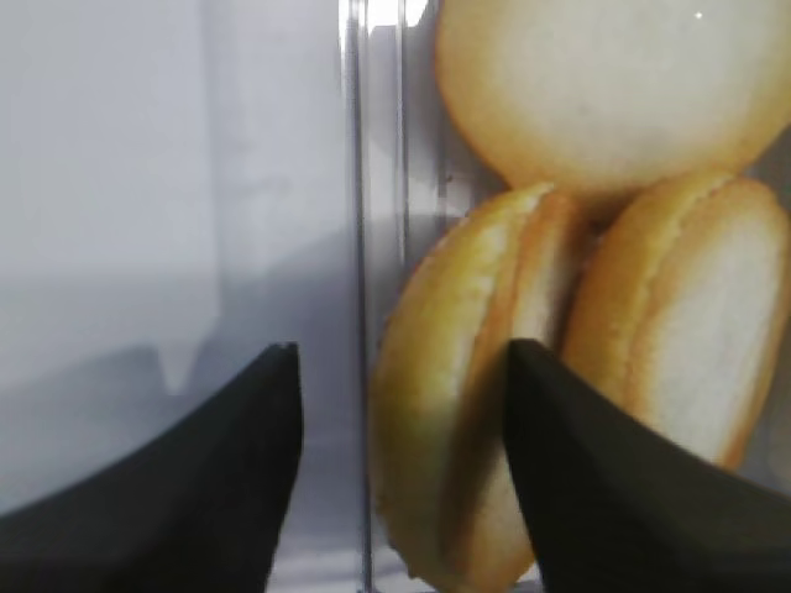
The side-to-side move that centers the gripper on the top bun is 4.9 cm to the right.
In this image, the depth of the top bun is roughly 14.7 cm.
